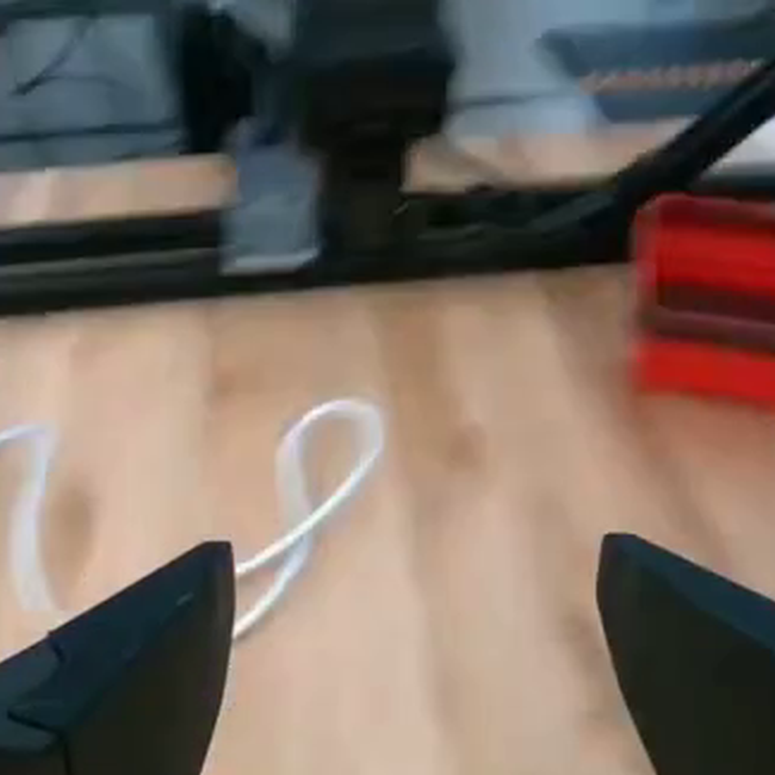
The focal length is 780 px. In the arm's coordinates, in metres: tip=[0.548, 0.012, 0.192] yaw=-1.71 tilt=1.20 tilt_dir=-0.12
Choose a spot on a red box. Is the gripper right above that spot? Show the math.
Red box: at (761, 304)
Where the gripper would land: below the picture
Offset right in the picture: about 0.204 m
Offset up in the picture: about 0.295 m
Picture right, in the arm's axes = (cos(yaw), sin(yaw)) = (cos(-1.71), sin(-1.71)) = (-0.139, -0.990)
Picture up, in the arm's axes = (-sin(yaw), cos(yaw)) = (0.990, -0.139)
Move = offset right * picture right + offset up * picture up = 0.204 * (-0.139, -0.990) + 0.295 * (0.990, -0.139) = (0.264, -0.243) m
New position = tip + move = (0.548, 0.012) + (0.264, -0.243) = (0.812, -0.231) m
Length of the move = sqrt(0.264^2 + (-0.243)^2) = 0.359 m
Lined up (within 0.02 m)? 0.359 >= 0.02, so no
